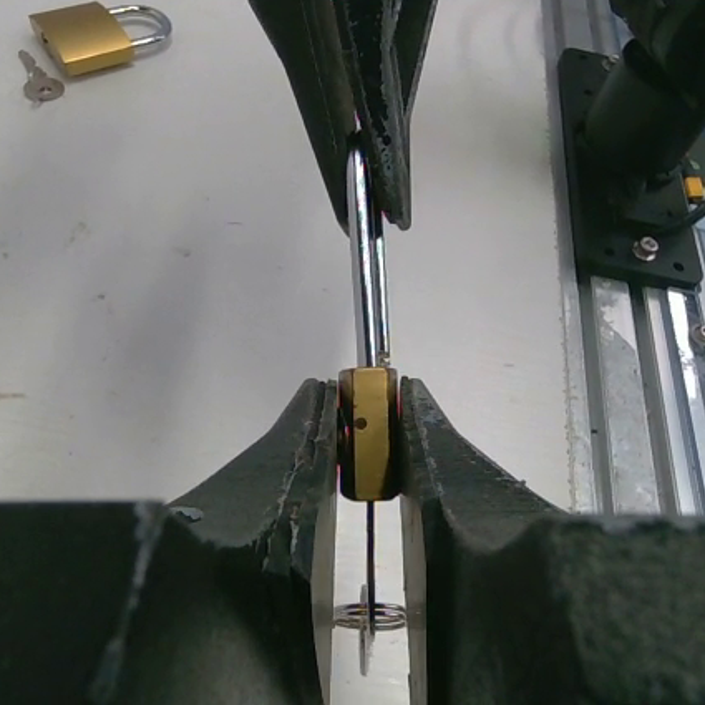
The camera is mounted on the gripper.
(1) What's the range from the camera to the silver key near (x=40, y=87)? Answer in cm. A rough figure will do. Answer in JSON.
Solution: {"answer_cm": 35}
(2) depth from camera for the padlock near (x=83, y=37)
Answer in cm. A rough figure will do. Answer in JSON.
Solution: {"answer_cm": 35}
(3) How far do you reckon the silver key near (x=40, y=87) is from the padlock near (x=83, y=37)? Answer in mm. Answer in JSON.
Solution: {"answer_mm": 37}
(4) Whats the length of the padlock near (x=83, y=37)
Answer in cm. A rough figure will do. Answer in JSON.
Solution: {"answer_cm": 7}
